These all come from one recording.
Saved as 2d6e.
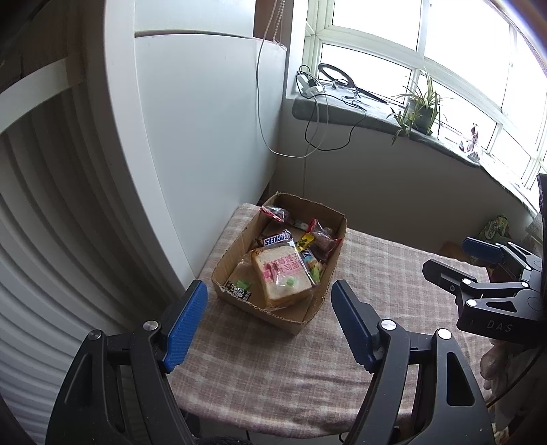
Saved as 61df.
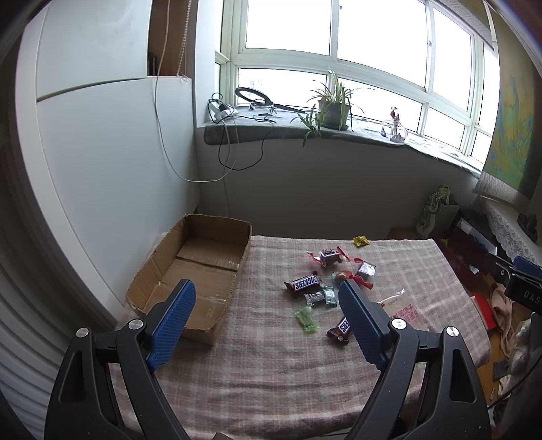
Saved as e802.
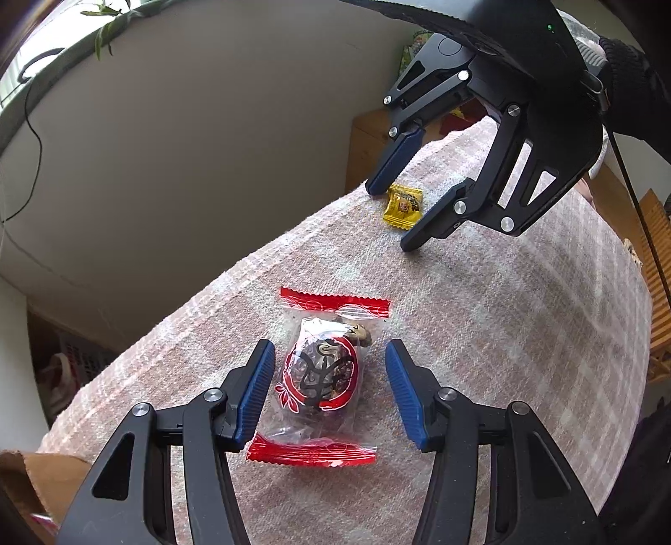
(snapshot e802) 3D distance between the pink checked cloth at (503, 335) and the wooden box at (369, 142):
70.9 cm
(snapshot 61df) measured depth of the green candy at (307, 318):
33.3 cm
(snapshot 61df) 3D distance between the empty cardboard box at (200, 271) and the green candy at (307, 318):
23.1 cm
